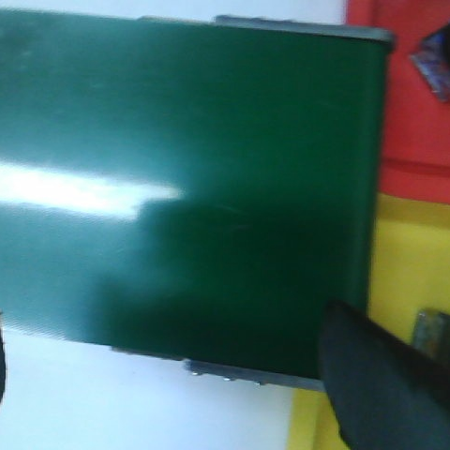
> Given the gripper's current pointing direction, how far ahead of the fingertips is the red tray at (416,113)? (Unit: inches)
6.7 in
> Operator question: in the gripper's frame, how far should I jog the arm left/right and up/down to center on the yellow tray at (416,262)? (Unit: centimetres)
14.1 cm right, 4.7 cm down
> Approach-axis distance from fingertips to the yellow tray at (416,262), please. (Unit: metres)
0.140 m
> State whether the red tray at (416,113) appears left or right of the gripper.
right
